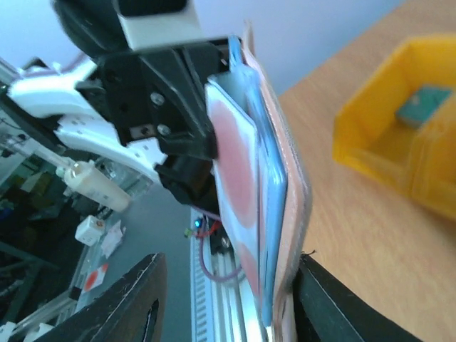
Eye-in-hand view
Q1. Would shoving the yellow plastic three-compartment tray @ x=402, y=146 rightward bring it closer to the middle of the picture?
A1. no

Q2. Moving the yellow plastic three-compartment tray @ x=402, y=146 away from the photo's centre by pulling: which side is the puller on, right or left?
A2. right

